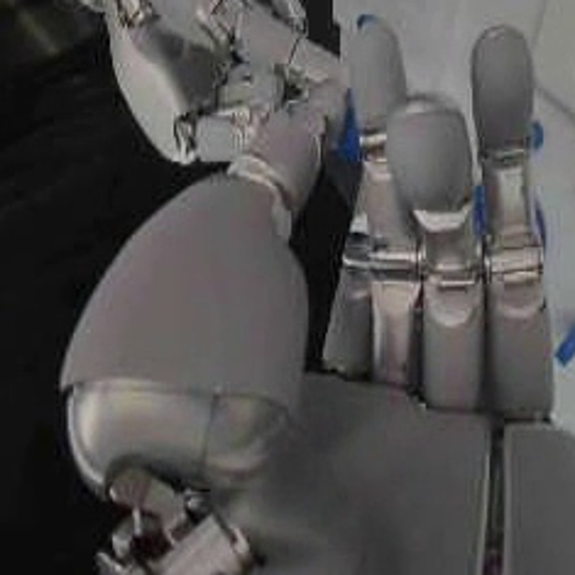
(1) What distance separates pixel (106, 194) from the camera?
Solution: Somewhere near 102.5 cm.
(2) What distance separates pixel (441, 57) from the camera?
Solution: Somewhere near 18.5 cm.
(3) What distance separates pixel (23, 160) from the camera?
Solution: Somewhere near 115.9 cm.
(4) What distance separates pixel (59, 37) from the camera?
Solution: Somewhere near 112.6 cm.
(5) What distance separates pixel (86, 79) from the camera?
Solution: Somewhere near 131.1 cm.
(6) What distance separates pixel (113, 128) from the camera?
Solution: Somewhere near 122.8 cm.
